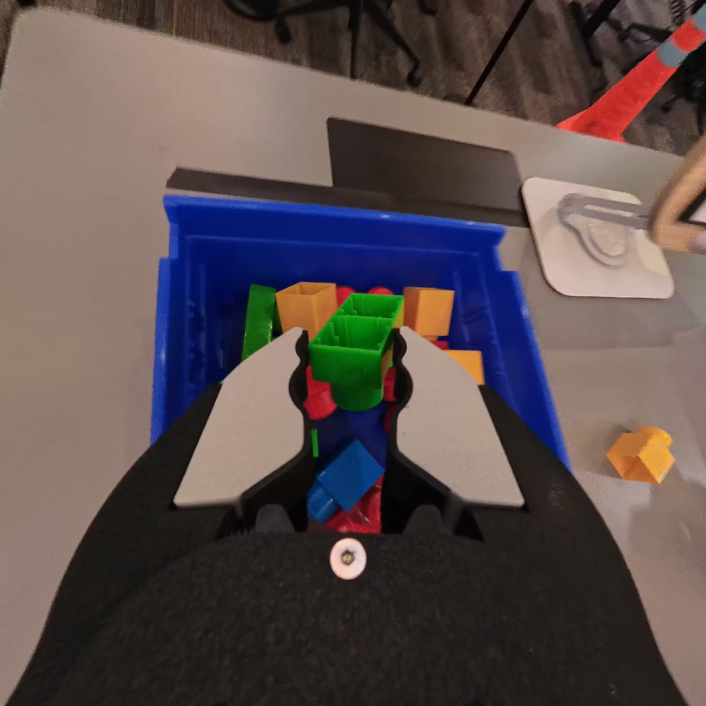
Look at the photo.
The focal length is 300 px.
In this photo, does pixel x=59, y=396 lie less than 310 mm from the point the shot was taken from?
yep
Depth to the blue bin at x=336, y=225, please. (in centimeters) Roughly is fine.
18 cm
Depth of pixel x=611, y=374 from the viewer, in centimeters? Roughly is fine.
34 cm
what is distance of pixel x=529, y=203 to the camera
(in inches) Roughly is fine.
15 in
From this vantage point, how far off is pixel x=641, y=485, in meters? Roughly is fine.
0.31 m
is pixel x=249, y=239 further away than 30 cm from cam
nope
